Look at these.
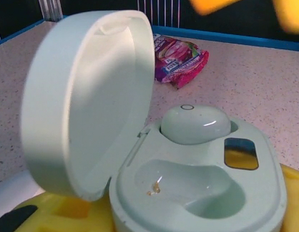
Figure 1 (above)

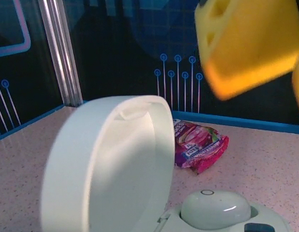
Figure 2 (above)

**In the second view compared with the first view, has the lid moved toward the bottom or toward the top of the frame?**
Toward the bottom.

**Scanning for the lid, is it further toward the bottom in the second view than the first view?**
Yes.

